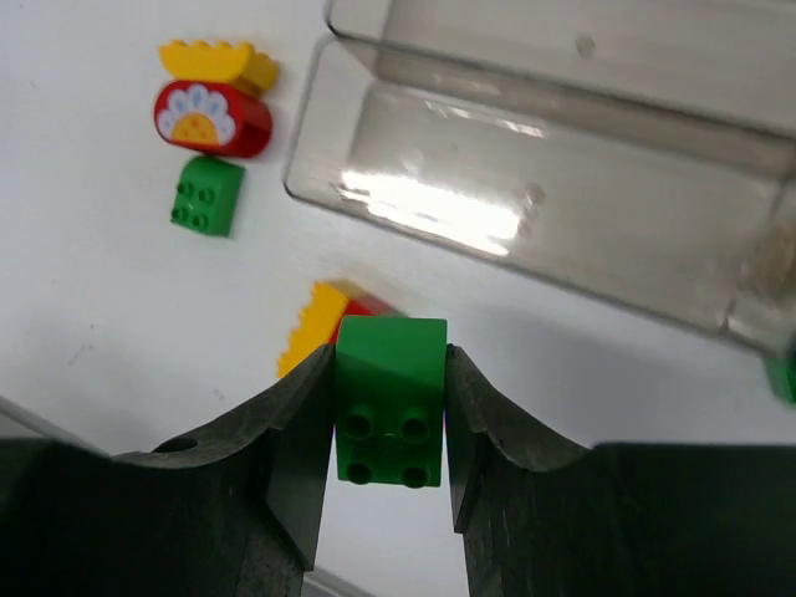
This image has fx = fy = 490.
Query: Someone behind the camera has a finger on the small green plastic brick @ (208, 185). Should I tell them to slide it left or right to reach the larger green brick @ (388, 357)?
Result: right
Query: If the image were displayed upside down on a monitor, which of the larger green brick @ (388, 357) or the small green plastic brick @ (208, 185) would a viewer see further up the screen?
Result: the larger green brick
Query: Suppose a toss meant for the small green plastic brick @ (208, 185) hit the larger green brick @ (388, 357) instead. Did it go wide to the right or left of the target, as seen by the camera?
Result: right
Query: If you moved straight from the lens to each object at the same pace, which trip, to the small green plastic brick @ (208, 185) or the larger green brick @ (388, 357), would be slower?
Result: the small green plastic brick
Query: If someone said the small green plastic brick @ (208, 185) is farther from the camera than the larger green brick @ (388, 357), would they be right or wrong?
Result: right
